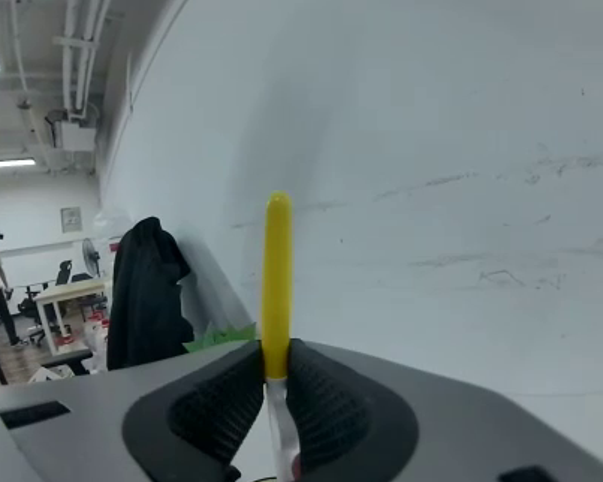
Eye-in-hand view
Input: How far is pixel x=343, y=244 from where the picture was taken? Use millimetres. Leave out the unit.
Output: 409
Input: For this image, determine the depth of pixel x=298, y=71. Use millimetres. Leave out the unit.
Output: 402
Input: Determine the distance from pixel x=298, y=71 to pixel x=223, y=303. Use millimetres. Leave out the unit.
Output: 707
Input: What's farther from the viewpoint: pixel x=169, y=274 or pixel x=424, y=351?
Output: pixel x=169, y=274
